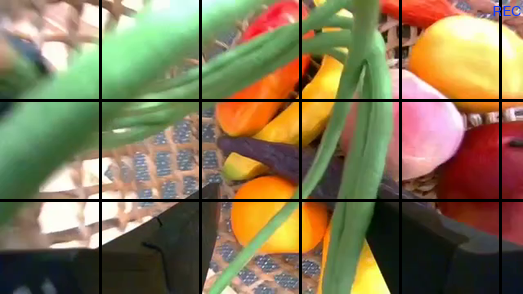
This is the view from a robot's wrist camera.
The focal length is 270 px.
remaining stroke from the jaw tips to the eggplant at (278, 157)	78 mm
